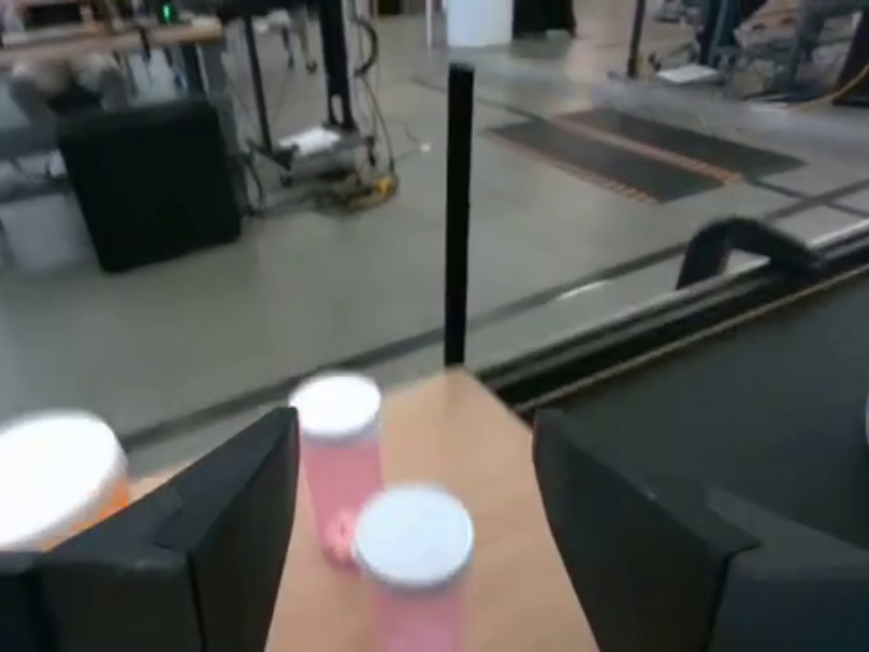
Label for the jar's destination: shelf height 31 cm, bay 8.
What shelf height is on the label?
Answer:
The shelf height on the label is 31 cm.
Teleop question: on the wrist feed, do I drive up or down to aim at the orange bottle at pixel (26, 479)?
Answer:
down
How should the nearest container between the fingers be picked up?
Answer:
Grip its sides gently, keeping it upright
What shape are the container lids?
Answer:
Round
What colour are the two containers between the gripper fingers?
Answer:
Pink with white lids
